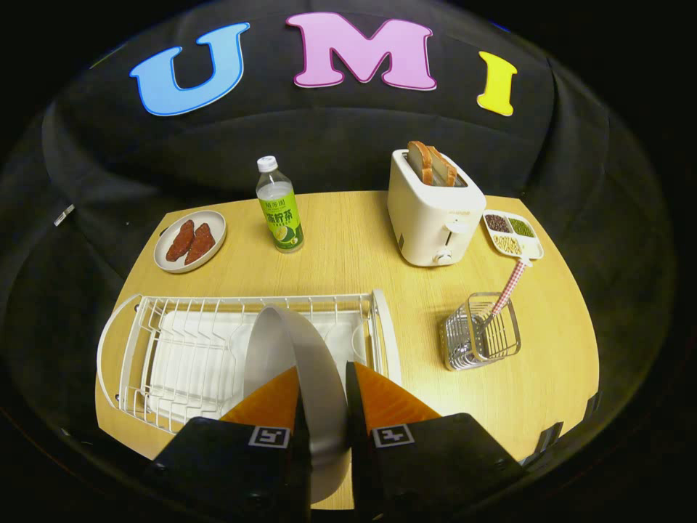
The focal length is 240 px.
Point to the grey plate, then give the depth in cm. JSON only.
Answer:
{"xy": [303, 357], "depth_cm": 10.6}

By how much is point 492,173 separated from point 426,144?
1.009 feet

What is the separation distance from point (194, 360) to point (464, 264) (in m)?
0.533

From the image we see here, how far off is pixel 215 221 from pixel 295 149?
0.288 meters

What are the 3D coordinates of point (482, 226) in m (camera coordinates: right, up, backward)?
(0.327, 0.101, -0.510)

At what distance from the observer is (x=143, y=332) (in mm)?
319

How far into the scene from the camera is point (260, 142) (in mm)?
494

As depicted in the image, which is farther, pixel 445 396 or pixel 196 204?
pixel 196 204

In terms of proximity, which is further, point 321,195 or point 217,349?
point 321,195

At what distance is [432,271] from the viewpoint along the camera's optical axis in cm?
42.6

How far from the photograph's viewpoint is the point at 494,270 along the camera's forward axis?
0.423 m

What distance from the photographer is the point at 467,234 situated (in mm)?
358

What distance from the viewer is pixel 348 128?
1.657ft

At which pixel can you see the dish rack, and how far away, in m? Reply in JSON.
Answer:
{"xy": [152, 342], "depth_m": 0.305}

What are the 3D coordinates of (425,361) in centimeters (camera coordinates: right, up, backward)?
(11.8, -16.8, -31.3)

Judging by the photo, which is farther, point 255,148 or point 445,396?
point 255,148

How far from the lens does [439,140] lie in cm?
55.8

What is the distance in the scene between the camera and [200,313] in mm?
329

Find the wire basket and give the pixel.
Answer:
[481, 342]

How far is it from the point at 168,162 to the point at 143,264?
329mm
